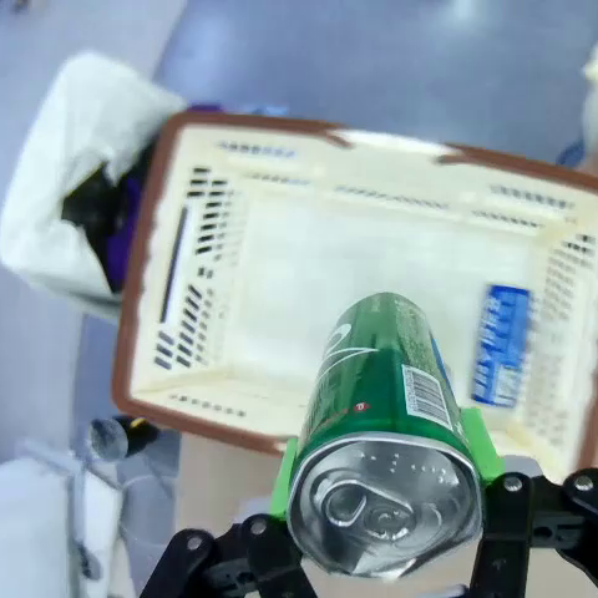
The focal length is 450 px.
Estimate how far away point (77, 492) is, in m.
1.372
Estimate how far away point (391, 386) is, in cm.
12.4
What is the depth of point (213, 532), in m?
0.522
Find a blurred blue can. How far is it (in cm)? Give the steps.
Location: (501, 346)
Edges: (492, 406), (511, 287)
Size in pixels = sqrt((511 - 492)^2 + (406 - 287)^2) = 121 px
Actual size: about 12.9 cm
Distance = focal length * actual size / size in pixels = 450 * 12.9 / 121 = 48.0 cm
